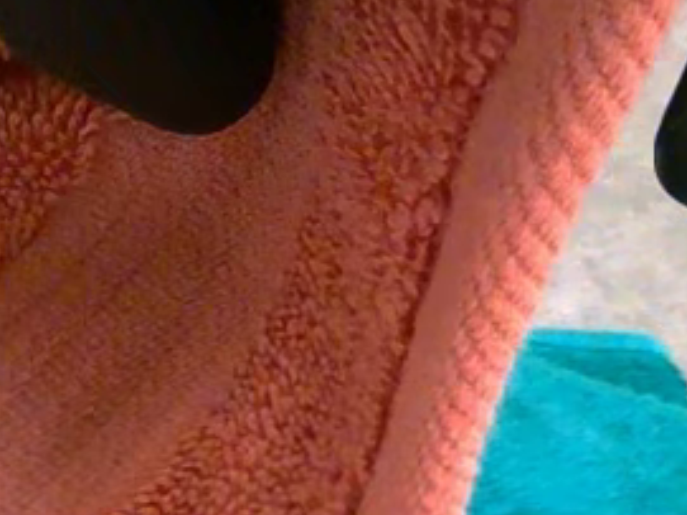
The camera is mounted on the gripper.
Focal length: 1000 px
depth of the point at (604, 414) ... 253 millimetres
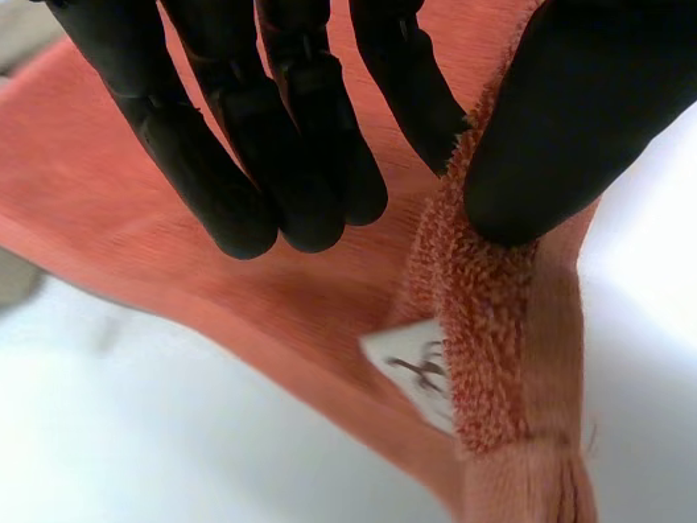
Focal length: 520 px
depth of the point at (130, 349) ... 236 millimetres
